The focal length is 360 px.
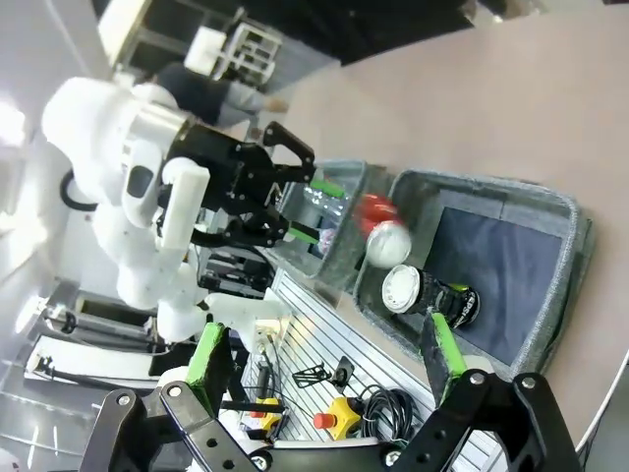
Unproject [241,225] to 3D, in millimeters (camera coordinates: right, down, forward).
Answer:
(-82, -19, 392)

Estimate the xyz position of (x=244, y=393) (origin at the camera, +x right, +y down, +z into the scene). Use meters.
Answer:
(-0.270, 0.575, 1.273)

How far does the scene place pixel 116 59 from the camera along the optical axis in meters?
4.266

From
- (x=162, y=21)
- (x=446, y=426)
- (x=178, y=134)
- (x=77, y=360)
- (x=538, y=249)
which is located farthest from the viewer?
(x=162, y=21)

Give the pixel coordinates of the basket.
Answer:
(550, 210)

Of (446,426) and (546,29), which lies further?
(546,29)

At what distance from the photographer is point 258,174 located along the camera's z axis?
369 millimetres

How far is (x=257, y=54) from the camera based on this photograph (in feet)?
15.522

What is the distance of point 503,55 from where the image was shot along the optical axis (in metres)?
0.469

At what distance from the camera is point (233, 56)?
4.681 m

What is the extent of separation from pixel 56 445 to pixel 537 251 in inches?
138.17

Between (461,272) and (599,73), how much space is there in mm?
339

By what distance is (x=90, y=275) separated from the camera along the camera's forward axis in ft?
15.668

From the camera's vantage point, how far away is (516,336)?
0.361 m

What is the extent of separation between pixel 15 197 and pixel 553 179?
3.991 m

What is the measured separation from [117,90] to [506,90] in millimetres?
525

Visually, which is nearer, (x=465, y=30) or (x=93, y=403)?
(x=465, y=30)

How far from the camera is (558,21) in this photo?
37.5cm
